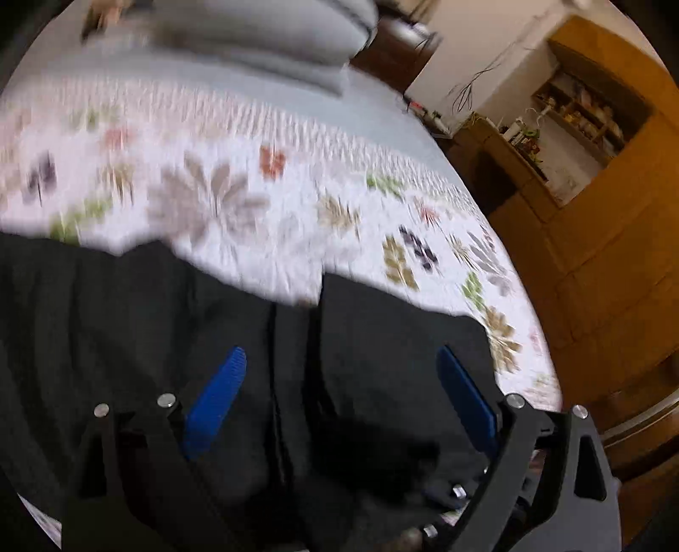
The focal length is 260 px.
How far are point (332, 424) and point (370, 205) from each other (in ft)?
1.12

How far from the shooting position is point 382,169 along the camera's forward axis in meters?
0.52

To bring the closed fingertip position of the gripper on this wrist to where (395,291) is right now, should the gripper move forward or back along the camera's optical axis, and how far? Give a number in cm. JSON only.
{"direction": "forward", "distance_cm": 19.9}

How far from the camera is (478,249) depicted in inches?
21.83

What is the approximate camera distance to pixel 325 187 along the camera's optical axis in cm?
38.4

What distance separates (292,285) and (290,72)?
29.26 inches

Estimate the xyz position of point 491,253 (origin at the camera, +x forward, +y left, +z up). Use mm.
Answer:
(598, -390, 68)

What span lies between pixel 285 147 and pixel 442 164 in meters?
0.68

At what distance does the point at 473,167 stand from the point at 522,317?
1749mm

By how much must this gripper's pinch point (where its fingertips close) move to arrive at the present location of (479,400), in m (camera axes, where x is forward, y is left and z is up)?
(-0.057, -0.047, -0.007)

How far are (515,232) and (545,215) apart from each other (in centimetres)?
25.0

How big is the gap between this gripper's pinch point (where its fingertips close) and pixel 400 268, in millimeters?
246

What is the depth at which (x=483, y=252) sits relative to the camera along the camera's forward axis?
0.56m

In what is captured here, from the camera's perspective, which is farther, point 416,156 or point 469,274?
point 416,156

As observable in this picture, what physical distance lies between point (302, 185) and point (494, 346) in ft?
1.33

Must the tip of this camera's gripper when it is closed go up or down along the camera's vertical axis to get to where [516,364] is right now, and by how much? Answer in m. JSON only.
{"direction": "down", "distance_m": 0.125}

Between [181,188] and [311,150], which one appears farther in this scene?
[311,150]

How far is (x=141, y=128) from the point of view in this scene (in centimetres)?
25.6

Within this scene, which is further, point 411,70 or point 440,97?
point 440,97

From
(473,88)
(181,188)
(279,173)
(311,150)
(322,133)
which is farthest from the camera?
(473,88)

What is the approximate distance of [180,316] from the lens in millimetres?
148

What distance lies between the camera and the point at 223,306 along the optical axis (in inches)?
6.89

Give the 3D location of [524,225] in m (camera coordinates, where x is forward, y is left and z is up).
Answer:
(1.378, -1.201, 0.353)

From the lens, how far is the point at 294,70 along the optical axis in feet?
1.98

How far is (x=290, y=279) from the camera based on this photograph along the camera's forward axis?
263mm

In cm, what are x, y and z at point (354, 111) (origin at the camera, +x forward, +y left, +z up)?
(67.8, -3.9, 51.5)

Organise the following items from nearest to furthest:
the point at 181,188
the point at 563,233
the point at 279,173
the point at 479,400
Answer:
the point at 479,400, the point at 181,188, the point at 279,173, the point at 563,233
